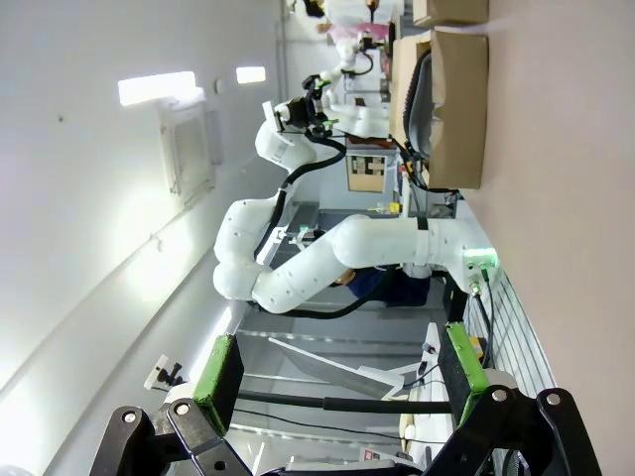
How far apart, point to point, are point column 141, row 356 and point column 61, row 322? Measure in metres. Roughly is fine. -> The real-world distance between point column 141, row 356 and point column 61, row 322 is approximately 0.8 m.
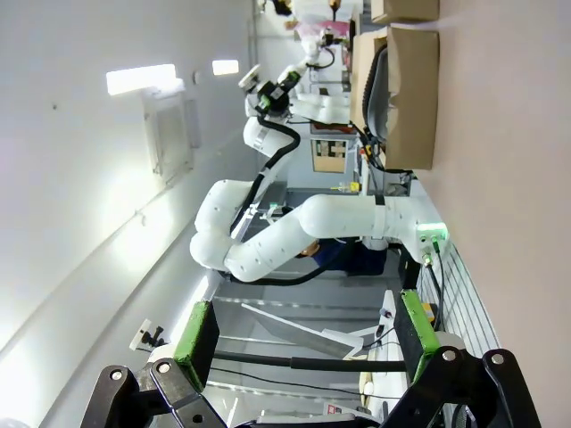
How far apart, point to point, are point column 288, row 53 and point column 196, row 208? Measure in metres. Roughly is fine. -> The real-world distance between point column 288, row 53 and point column 196, row 208 is approximately 3.8 m.
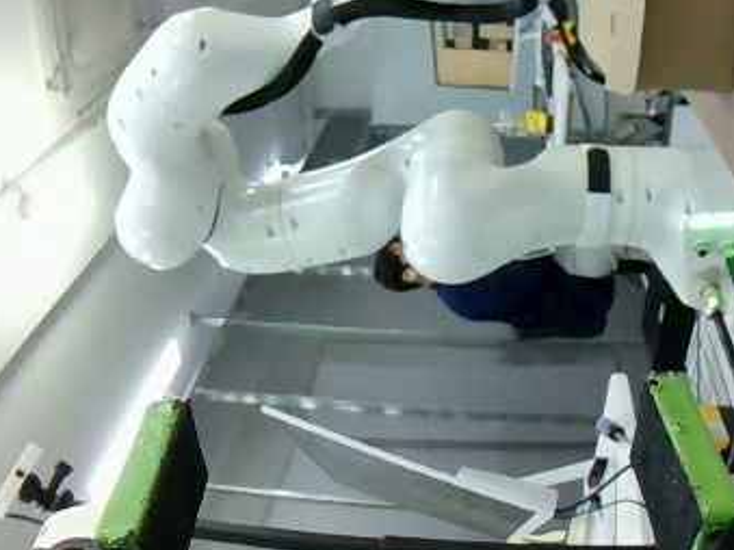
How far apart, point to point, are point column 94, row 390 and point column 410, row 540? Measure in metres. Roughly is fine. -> The real-world distance between point column 94, row 390 and point column 410, row 540 is approximately 2.8 m.
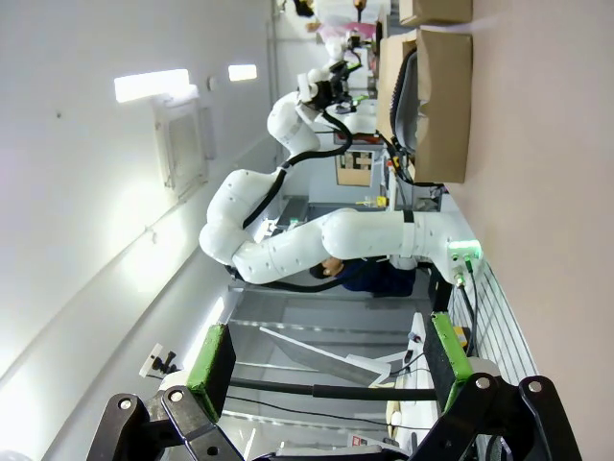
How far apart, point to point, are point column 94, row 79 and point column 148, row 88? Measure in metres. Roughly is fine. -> The real-world distance between point column 94, row 79 and point column 148, row 88 is approximately 0.6 m.
